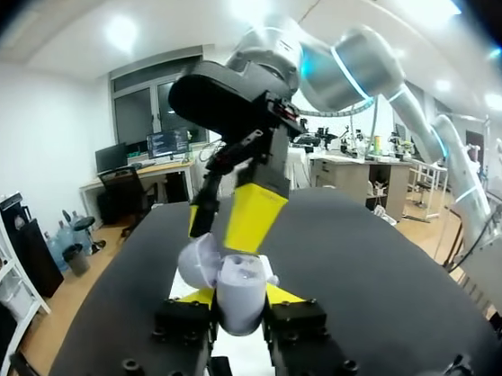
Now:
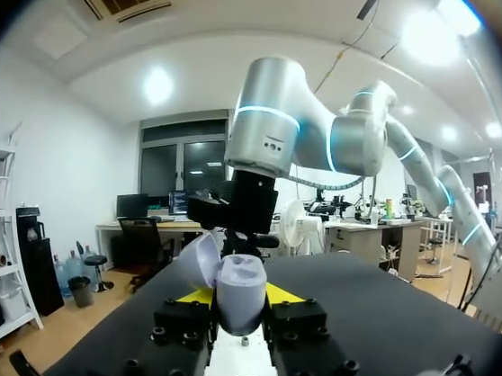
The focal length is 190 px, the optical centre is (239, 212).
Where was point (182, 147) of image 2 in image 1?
[155, 90]
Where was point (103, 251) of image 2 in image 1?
[90, 211]
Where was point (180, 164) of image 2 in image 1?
[155, 106]
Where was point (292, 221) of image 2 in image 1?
hidden
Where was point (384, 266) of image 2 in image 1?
[371, 203]
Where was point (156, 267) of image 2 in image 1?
[141, 215]
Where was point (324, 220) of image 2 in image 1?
[308, 152]
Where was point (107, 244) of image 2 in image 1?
[93, 202]
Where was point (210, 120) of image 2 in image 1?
[182, 59]
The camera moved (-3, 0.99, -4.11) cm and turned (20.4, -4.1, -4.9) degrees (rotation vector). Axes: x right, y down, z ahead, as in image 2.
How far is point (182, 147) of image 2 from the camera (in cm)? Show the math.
In image 1: (155, 90)
Lens distortion: too large to triangulate
Depth by eye ≈ 300.0 cm
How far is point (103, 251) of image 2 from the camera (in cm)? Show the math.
In image 1: (90, 211)
Lens distortion: too large to triangulate
Depth by eye ≈ 223.3 cm
